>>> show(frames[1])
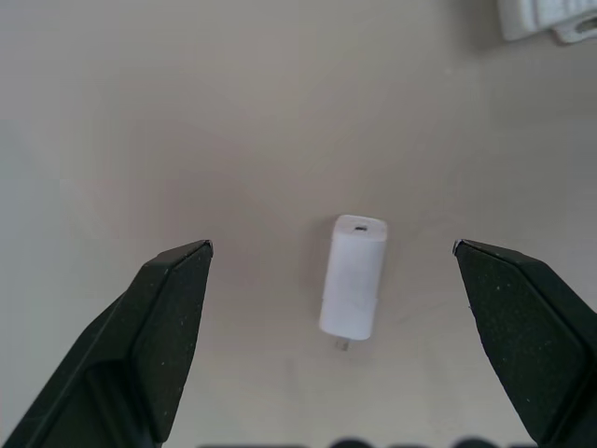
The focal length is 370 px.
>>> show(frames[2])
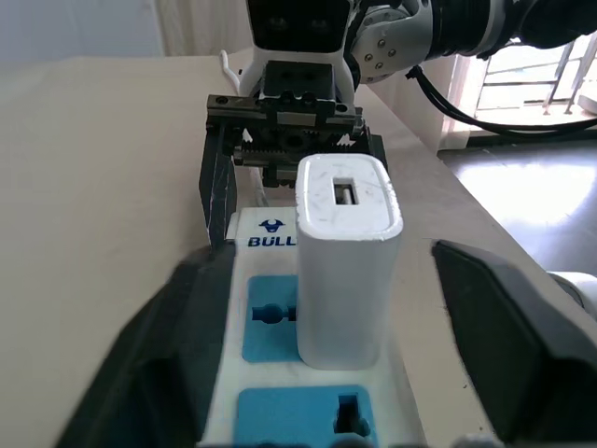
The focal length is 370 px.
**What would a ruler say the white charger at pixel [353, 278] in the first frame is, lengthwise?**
Best guess, 2.0 inches.

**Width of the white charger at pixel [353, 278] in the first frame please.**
0.8 inches

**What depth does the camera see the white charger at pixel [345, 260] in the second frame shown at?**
3.2 inches, roughly.

